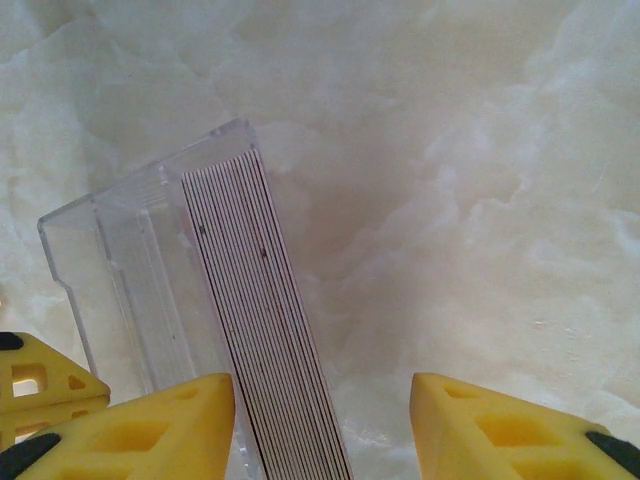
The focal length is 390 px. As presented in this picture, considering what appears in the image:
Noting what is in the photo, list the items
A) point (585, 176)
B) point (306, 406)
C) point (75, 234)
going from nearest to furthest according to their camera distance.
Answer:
point (306, 406) < point (585, 176) < point (75, 234)

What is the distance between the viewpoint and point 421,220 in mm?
155

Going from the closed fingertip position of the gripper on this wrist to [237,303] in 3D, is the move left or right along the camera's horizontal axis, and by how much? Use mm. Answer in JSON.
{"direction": "left", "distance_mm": 20}

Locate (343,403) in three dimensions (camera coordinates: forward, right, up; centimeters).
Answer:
(16.9, 1.0, -6.8)

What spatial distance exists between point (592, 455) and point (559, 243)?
102mm

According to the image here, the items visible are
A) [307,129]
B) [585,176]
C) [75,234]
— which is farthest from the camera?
[75,234]

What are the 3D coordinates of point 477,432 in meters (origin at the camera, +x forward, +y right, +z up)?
(0.064, 0.026, -0.031)

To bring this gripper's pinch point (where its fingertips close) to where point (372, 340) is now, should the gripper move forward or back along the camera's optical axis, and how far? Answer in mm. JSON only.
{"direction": "forward", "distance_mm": 70}

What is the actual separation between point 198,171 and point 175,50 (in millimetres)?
116

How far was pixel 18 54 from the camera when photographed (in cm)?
19.8

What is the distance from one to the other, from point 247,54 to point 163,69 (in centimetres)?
4.2

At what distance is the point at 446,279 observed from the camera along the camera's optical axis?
0.154 m

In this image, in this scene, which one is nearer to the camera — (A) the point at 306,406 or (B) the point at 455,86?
(A) the point at 306,406

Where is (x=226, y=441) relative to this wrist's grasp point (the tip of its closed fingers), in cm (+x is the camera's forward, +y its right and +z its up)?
(-0.6, -2.2, -0.9)

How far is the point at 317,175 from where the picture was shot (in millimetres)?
164

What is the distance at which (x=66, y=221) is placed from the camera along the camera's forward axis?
19.9cm

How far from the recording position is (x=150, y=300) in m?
0.189

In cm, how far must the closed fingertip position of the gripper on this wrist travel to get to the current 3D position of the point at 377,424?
8.7

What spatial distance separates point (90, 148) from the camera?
19.1 cm

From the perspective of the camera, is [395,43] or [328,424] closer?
[328,424]

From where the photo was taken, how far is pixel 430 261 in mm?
155

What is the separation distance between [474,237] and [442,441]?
9.4cm

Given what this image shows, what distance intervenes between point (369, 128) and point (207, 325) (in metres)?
0.113

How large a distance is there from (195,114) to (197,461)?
148mm

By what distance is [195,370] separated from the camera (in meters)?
0.186

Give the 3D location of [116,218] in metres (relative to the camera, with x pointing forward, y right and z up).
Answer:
(0.190, -0.099, 0.013)
